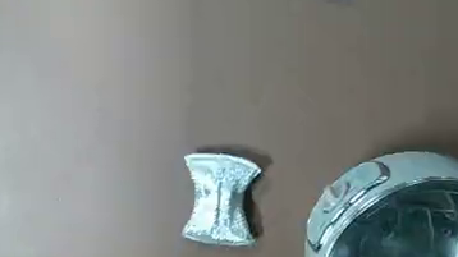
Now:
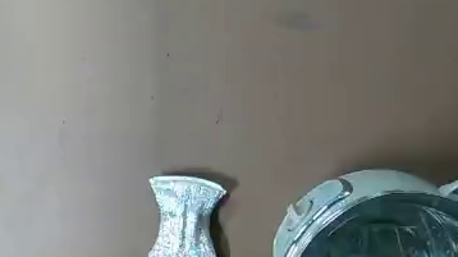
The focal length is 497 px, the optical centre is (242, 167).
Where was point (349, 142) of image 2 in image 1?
[387, 122]
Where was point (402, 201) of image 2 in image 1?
[440, 188]
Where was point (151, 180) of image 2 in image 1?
[186, 158]
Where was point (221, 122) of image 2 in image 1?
[257, 100]
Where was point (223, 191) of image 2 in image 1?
[257, 169]
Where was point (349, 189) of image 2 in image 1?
[387, 174]
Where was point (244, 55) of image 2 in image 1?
[282, 32]
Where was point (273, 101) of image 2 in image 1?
[310, 80]
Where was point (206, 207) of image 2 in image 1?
[240, 185]
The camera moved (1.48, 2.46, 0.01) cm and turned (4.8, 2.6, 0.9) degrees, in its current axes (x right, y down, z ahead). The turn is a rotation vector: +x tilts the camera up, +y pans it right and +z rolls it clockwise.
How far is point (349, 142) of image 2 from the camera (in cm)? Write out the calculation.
Match in image 1: (387, 122)
Lens distortion: small
With the camera's turn undone = (387, 122) rotated by (-4.8, -2.6, -0.9) degrees = (362, 162)
Parallax in y = 162 - 142 = 20 px
Pixels from centre = 162 - 167 = -5 px
Depth = (focal length × move down - pixels from centre × move ahead) / parallax = (497 × 2.46 - (-5) × 0.01) / 20 = (1222.62 - (-0.05)) / 20 = 1222.67 / 20 = 61.1 cm
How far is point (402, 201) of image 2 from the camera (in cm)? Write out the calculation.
Match in image 1: (440, 188)
Lens distortion: small
With the camera's turn undone = (440, 188) rotated by (-4.8, -2.6, -0.9) degrees = (416, 226)
Parallax in y = 226 - 201 = 25 px
Pixels from centre = 226 - 167 = 59 px
Depth = (focal length × move down - pixels from centre × move ahead) / parallax = (497 × 2.46 - 59 × 0.01) / 25 = (1222.62 - 0.59) / 25 = 1222.03 / 25 = 48.9 cm
